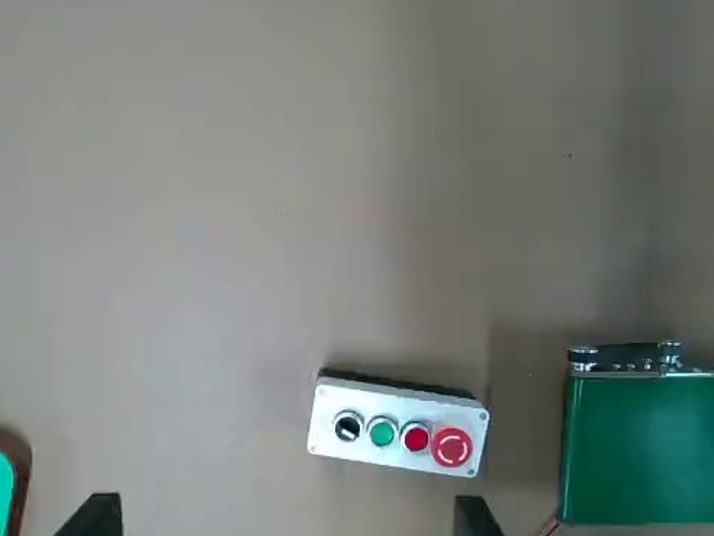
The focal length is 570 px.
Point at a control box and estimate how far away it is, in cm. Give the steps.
Pixel: (372, 421)
Edges: (313, 411), (485, 437)
Span in pixels = √((485 − 313)² + (437 − 411)²) = 174 px
Real span ≈ 16.9 cm
Depth = focal length × real span / span in pixels = 570 × 16.9 / 174 = 55.4 cm
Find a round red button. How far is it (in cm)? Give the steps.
Pixel: (453, 448)
Edges: (431, 447), (472, 447)
Span in pixels = 472 − 431 = 41 px
Real span ≈ 3.8 cm
Depth = focal length × real span / span in pixels = 570 × 3.8 / 41 = 52.8 cm
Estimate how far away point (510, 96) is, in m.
0.561
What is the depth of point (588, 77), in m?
0.557
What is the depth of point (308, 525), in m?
0.636
